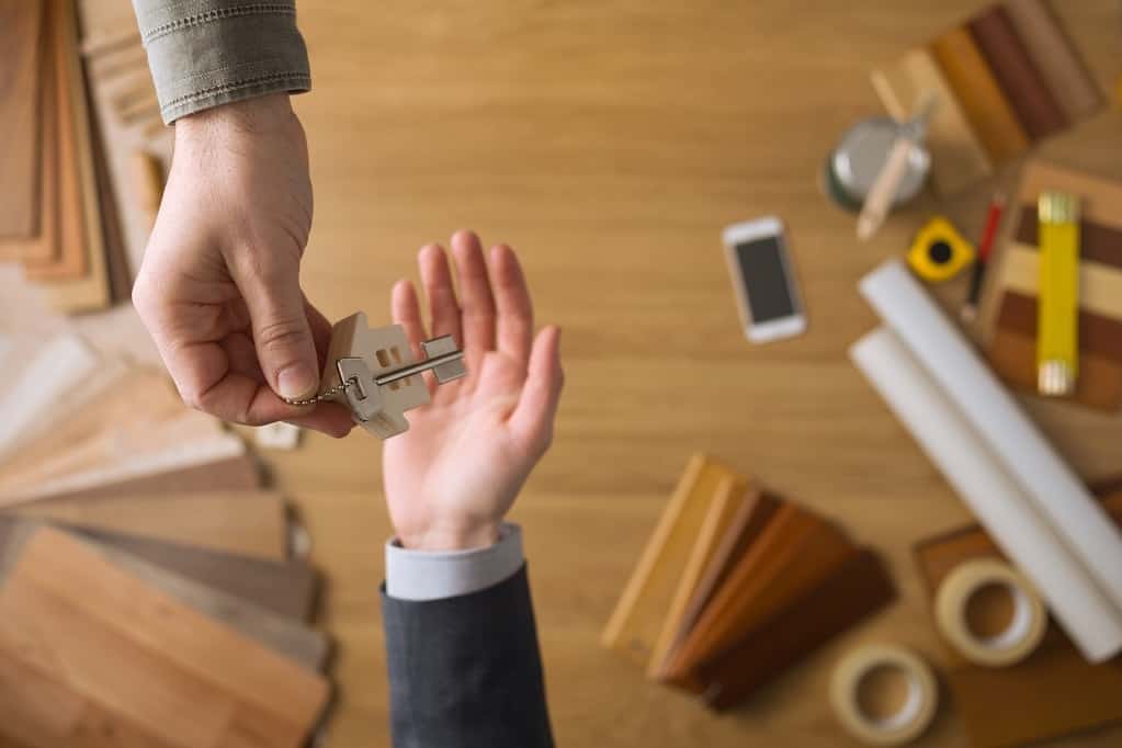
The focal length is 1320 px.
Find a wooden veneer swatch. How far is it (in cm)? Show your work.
Location: (183, 520)
Edges: (12, 509), (286, 528)
Apparent size = sqrt((286 - 12)^2 + (528 - 509)^2) = 275 px
True size: about 26.0 cm
Distance = focal length * true size / apparent size = 1320 * 26.0 / 275 = 124.8 cm
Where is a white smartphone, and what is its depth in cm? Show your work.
Location: (763, 281)
Edges: (748, 221), (779, 339)
Apparent size = sqrt((779 - 748)^2 + (339 - 221)^2) = 122 px
True size: about 11.7 cm
Distance = focal length * true size / apparent size = 1320 * 11.7 / 122 = 126.6 cm
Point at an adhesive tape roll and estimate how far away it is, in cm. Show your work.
Location: (1016, 629)
Edges: (943, 579), (1035, 647)
Apparent size = sqrt((1035 - 943)^2 + (647 - 579)^2) = 114 px
True size: about 10.6 cm
Distance = focal length * true size / apparent size = 1320 * 10.6 / 114 = 122.7 cm
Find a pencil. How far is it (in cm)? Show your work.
Location: (983, 256)
Edges: (967, 320), (1000, 193)
Apparent size = sqrt((1000 - 967)^2 + (320 - 193)^2) = 131 px
True size: about 12.6 cm
Distance = focal length * true size / apparent size = 1320 * 12.6 / 131 = 127.0 cm
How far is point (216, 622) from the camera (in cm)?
124.7
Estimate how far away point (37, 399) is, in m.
1.284
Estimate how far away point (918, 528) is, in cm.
126.4
